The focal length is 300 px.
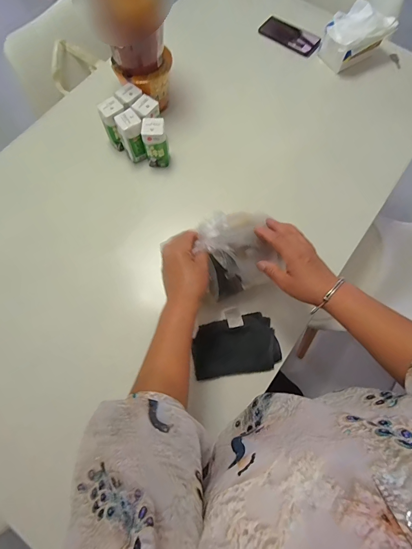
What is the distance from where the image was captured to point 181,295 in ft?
1.384

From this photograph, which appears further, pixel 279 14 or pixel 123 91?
pixel 279 14

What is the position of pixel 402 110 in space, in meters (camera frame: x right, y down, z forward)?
(0.543, -0.454, 0.843)

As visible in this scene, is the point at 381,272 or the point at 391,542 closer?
the point at 391,542

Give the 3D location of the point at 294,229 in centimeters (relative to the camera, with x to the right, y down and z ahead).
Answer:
(14.0, -7.2, 48.3)

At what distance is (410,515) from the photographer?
0.607ft

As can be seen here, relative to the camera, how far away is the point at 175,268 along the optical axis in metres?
0.437

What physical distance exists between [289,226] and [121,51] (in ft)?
1.618

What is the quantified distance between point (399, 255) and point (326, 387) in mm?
611

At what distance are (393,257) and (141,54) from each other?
2.936ft

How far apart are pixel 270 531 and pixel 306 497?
0.034m

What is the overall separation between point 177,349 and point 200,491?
6.30 inches

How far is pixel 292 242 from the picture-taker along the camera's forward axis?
454mm

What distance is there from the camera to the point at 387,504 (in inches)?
7.84

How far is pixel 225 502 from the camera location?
0.228 meters

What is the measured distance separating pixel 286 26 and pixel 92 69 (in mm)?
570

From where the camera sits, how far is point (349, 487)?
0.700 feet

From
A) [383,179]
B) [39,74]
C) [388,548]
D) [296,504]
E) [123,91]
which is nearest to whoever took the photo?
[388,548]

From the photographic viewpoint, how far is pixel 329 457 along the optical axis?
23.0 cm

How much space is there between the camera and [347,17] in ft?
2.503

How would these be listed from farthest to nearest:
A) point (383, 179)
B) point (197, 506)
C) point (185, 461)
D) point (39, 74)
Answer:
1. point (383, 179)
2. point (39, 74)
3. point (185, 461)
4. point (197, 506)

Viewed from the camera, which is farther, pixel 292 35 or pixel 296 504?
pixel 292 35

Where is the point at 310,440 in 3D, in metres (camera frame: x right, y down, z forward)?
(0.091, 0.144, 0.264)
